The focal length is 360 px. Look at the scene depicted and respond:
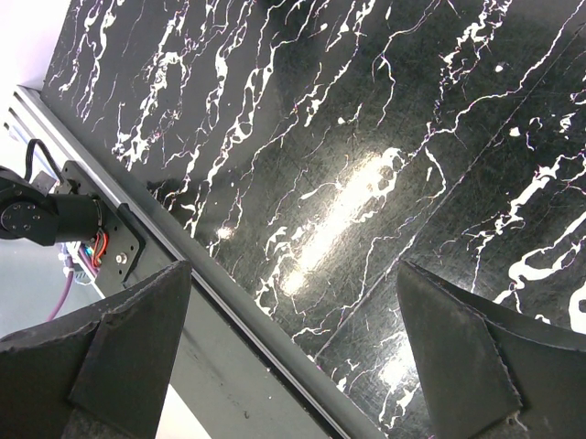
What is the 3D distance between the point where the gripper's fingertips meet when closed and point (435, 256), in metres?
0.17

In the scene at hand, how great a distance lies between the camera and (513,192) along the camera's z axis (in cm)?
25.7

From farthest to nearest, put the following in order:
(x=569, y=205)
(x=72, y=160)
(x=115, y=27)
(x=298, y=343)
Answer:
1. (x=72, y=160)
2. (x=115, y=27)
3. (x=298, y=343)
4. (x=569, y=205)

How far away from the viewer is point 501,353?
0.239 feet

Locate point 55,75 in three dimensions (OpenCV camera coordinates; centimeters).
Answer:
(-36.7, -22.6, 54.0)

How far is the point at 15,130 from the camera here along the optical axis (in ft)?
1.97

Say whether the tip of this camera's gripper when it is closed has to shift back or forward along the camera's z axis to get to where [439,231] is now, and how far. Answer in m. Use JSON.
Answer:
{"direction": "forward", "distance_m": 0.132}

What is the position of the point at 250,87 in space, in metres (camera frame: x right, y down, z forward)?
(-0.047, -0.140, 0.366)

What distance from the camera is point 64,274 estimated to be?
53.1cm

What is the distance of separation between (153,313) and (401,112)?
0.835ft

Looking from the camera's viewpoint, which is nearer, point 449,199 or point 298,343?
point 449,199

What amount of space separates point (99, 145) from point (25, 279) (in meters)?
0.29

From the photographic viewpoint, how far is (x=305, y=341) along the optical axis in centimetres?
34.1

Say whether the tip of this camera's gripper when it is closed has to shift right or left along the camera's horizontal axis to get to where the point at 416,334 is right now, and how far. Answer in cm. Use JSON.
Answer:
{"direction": "right", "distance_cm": 4.3}

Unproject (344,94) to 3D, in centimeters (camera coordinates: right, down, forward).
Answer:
(4.3, -11.4, 31.8)

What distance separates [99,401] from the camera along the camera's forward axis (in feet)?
0.27

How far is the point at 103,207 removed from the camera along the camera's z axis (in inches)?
18.42

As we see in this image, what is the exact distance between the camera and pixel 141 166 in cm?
44.9

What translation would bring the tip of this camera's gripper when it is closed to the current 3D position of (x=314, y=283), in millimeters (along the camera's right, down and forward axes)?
(18, 36, 186)

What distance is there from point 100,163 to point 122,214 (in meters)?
0.09

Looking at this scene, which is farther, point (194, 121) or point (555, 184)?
point (194, 121)

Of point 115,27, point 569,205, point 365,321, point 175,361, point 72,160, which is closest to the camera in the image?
point 569,205

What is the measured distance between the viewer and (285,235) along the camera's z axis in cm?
35.0

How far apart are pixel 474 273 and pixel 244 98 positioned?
0.27 meters

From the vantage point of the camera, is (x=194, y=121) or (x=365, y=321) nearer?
(x=365, y=321)

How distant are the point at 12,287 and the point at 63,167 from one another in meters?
0.26

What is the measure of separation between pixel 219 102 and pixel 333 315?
252 mm
